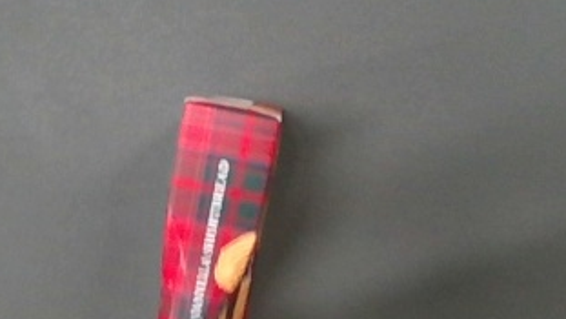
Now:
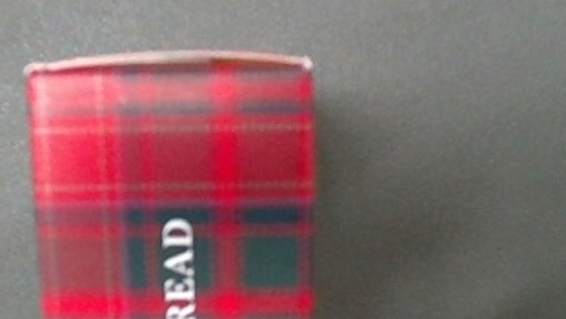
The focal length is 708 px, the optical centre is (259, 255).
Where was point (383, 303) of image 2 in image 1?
[291, 207]
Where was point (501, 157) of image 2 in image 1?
[354, 139]
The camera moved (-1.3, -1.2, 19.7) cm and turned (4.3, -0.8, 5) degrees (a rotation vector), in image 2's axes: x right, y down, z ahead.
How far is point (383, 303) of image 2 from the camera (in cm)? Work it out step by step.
In image 1: (291, 207)
Lens distortion: small
With the camera's turn undone = (291, 207) rotated by (-4.3, 0.8, -5) degrees = (299, 257)
Shift in x = 299 - 383 = -84 px
Pixels from centre = 299 - 259 = 40 px
Depth = (focal length * move right - pixels from centre * move ahead) / shift = (708 * (-1.3) - 40 * 19.7) / (-84) = (-920.4 - 788) / (-84) = -1708.4 / (-84) = 20.3 cm
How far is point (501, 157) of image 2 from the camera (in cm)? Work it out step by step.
In image 1: (354, 139)
Lens distortion: small
With the camera's turn undone = (354, 139) rotated by (-4.3, 0.8, -5) degrees = (355, 185)
Shift in x = 355 - 501 = -146 px
Pixels from centre = 355 - 259 = 96 px
Depth = (focal length * move right - pixels from centre * move ahead) / shift = (708 * (-1.3) - 96 * 19.7) / (-146) = (-920.4 - 1891.2) / (-146) = -2811.6 / (-146) = 19.3 cm
